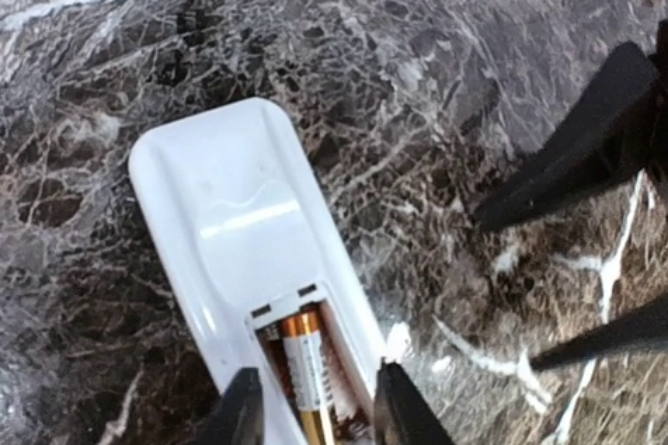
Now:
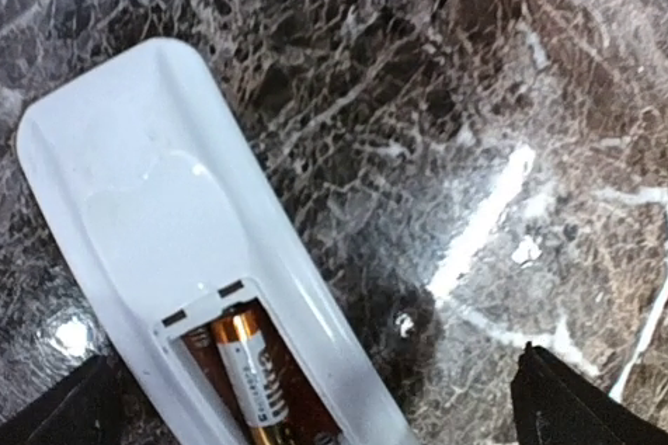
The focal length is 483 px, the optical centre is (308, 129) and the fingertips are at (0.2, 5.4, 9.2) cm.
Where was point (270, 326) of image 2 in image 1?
[327, 326]
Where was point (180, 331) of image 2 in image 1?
[263, 323]
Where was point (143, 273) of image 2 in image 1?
[239, 272]
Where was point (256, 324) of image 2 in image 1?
[316, 324]
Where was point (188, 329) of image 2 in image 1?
[269, 322]
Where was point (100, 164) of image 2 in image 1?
[218, 183]
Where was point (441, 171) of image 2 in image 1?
[439, 228]
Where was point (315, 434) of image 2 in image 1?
[350, 423]
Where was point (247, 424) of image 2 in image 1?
[299, 409]
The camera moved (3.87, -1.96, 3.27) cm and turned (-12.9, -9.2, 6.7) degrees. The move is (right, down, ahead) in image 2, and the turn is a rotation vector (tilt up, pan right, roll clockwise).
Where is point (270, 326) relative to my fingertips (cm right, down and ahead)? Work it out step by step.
In image 1: (327, 326)
Lens distortion: small
Corrected for the turn = (327, 326) rotated by (12.9, 9.2, -6.7) degrees = (418, 203)
Parallax in x = 418 - 270 = 148 px
Pixels from centre = 418 - 308 = 110 px
Depth = (focal length * move right - pixels from centre * move ahead) / parallax = (483 * 3.87 - 110 * 3.27) / 148 = (1869.21 - 359.7) / 148 = 1509.51 / 148 = 10.2 cm
Right of the camera: about -0.8 cm
Down from the camera: about 4.4 cm
From the fingertips = (right, down, depth) - fingertips = (-0.8, 4.4, 10.2) - (0.2, 5.4, 9.2) = (-1.0, -1.0, 1.0) cm
Between the fingers? maybe
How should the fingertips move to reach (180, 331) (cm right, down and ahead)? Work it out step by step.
In image 1: (263, 323)
Lens distortion: noticeable, but triangulation still works here
Corrected for the turn = (263, 323) rotated by (12.9, 9.2, -6.7) degrees = (357, 205)
Parallax in x = 357 - 180 = 177 px
Pixels from centre = 357 - 308 = 49 px
Depth = (focal length * move right - pixels from centre * move ahead) / parallax = (483 * 3.87 - 49 * 3.27) / 177 = (1869.21 - 160.23) / 177 = 1708.98 / 177 = 9.7 cm
Right of the camera: about -2.8 cm
Down from the camera: about 4.4 cm
From the fingertips = (right, down, depth) - fingertips = (-2.8, 4.4, 9.7) - (0.2, 5.4, 9.2) = (-3.0, -1.0, 0.5) cm
Between the fingers? maybe
